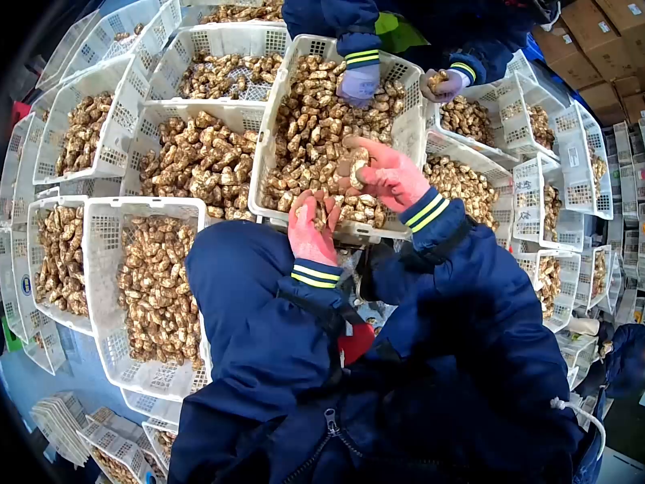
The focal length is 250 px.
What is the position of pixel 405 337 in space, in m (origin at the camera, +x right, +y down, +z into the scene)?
(0.160, 0.190, 0.441)

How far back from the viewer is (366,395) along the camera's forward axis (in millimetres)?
222

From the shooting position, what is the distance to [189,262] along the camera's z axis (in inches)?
13.15

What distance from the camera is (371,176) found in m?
0.318

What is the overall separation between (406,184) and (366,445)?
0.292 m

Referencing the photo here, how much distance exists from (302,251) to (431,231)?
178 millimetres

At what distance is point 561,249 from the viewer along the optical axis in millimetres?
610

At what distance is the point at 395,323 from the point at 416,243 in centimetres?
24.0

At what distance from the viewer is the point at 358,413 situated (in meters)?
0.187

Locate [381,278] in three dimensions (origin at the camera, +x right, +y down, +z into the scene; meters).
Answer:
(0.158, 0.100, 0.653)

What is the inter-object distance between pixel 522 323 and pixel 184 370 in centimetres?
73.3

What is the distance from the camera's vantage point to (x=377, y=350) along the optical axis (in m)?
0.441

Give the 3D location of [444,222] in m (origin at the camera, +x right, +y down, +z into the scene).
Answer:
(0.156, -0.025, 0.290)

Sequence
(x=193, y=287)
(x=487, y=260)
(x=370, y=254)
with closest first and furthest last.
(x=487, y=260)
(x=193, y=287)
(x=370, y=254)

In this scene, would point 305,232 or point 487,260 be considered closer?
point 487,260

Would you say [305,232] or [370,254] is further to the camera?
[370,254]

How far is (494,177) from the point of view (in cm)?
81.5

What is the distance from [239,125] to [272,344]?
2.177 feet

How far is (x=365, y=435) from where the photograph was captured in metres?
0.156

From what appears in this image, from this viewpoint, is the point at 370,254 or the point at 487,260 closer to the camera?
the point at 487,260

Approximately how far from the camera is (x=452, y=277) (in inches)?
12.07

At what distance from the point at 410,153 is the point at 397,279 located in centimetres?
31.7

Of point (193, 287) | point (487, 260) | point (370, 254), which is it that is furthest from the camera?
point (370, 254)
